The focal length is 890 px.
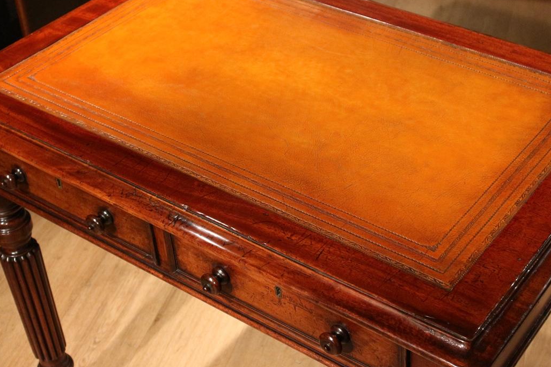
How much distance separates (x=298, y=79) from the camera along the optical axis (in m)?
1.68

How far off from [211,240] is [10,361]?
116 centimetres

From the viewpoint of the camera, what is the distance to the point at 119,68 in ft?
5.67

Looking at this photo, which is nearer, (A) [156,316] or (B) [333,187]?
(B) [333,187]

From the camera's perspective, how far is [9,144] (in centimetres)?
157

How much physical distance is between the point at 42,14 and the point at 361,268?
2.14m

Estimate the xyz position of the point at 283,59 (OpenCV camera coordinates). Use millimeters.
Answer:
(15, -244, 1743)

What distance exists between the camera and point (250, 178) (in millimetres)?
1451

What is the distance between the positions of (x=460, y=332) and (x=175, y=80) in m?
0.78

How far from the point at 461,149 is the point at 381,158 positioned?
0.14 m

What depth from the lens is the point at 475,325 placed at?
1189 mm

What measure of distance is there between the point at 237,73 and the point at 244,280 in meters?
0.45

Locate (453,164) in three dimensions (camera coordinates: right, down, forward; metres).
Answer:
(0.29, -0.03, 1.46)

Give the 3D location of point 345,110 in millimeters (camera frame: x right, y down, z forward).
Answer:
(125, -132, 1598)

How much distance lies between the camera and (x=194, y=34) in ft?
6.00

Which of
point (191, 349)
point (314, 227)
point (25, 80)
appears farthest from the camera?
point (191, 349)

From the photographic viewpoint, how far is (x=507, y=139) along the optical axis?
1.51 metres

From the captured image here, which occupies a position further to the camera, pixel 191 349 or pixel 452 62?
pixel 191 349

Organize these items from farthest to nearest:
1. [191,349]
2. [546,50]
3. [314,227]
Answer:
[546,50], [191,349], [314,227]

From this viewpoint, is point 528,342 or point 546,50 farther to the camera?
point 546,50

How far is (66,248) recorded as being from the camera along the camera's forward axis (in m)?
2.63

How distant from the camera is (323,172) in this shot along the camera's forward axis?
4.77 ft

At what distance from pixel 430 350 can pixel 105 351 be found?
133 centimetres
